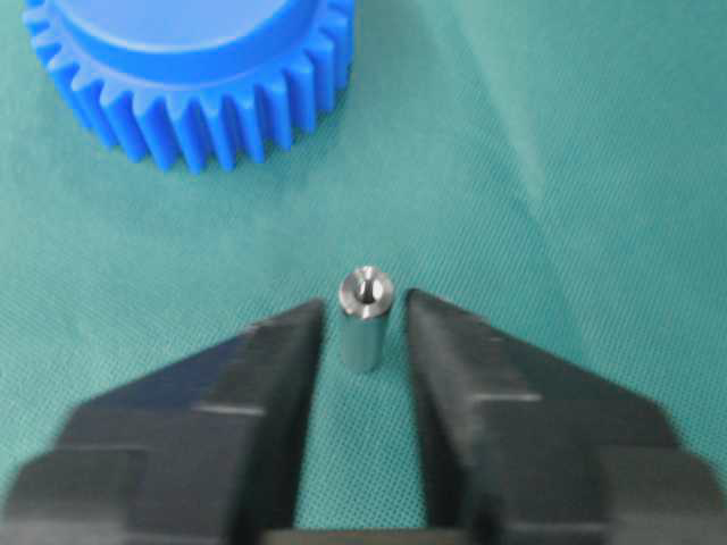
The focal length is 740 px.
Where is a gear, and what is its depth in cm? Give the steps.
Location: (193, 78)
Edges: (57, 86), (344, 86)
Size in the image = 344 - 57 = 287 px
Physical size ≈ 7.4 cm
Distance from the camera = focal length × physical size / size in the image = 740 × 7.4 / 287 = 19.1 cm
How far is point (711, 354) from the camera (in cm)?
18.4
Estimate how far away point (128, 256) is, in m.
0.195
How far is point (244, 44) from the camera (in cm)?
17.5
